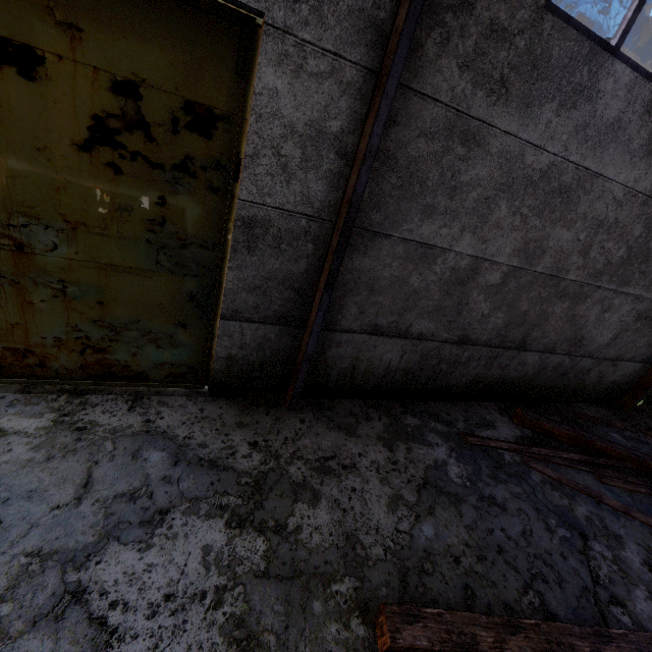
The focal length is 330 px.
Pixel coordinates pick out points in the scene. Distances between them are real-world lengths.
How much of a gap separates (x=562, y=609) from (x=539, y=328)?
12.2 ft

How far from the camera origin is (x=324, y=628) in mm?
2506

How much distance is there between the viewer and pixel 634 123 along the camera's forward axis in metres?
3.89

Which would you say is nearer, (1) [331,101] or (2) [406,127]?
(1) [331,101]

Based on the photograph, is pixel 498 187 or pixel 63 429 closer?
pixel 63 429

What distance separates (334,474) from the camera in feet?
12.3

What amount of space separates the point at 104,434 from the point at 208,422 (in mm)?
1030

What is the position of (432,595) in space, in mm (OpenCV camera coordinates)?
(955, 2417, 2924)

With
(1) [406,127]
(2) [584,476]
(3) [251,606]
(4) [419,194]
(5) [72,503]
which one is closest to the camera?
(3) [251,606]

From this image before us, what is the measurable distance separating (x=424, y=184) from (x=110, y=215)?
10.5ft

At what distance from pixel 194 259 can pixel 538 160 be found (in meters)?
4.08

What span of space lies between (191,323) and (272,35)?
113 inches

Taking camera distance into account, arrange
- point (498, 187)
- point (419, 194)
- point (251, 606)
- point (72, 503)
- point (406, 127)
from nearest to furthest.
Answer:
point (251, 606)
point (72, 503)
point (406, 127)
point (419, 194)
point (498, 187)

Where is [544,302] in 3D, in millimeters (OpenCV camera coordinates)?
(3412, -374, 5090)

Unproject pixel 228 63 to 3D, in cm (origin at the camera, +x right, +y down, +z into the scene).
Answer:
(-82, -222, 276)

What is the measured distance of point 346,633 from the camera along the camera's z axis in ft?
8.26

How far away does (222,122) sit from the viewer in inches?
116

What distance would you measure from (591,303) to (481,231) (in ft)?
9.58

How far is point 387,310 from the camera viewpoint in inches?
170

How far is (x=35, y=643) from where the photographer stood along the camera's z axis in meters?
2.04

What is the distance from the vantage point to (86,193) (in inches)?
116

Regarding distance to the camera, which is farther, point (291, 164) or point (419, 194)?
point (419, 194)

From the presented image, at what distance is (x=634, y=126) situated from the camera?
12.8 feet
